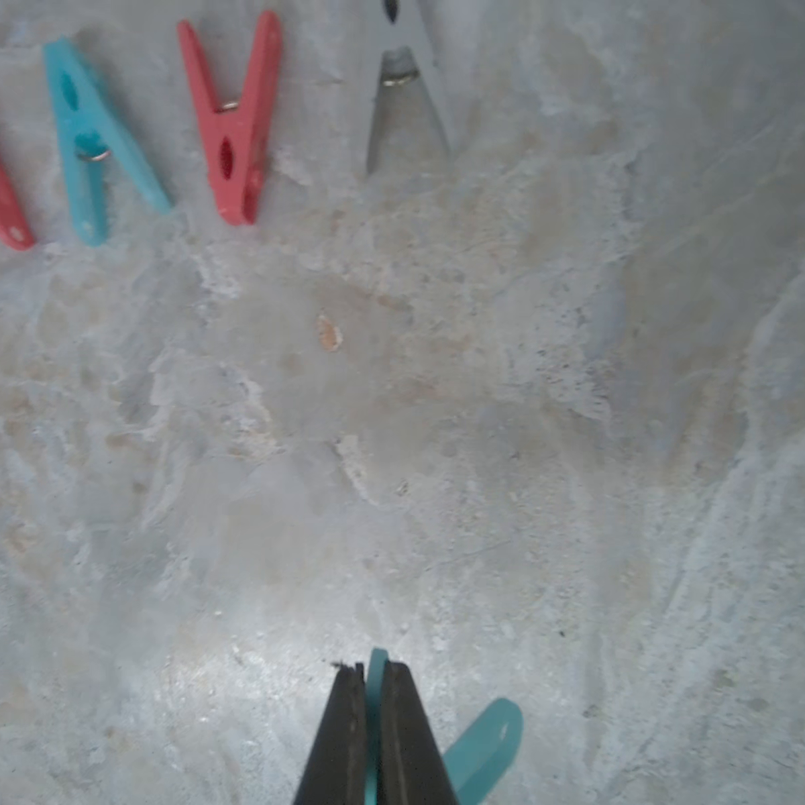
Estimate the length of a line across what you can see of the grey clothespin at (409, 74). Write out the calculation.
Real size: about 2.3 cm
Opposite edges: (360, 87), (438, 68)
Size in the image = sqrt((438 - 360)^2 + (87 - 68)^2) = 80 px
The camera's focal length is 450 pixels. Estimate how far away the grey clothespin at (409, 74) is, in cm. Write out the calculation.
Distance = focal length * real size / size in the image = 450 * 2.3 / 80 = 12.9 cm
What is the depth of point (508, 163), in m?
0.137
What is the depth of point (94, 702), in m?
0.176
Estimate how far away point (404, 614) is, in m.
0.156
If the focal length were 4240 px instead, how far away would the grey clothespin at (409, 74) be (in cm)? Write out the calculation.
Distance = focal length * real size / size in the image = 4240 * 2.3 / 80 = 121.9 cm
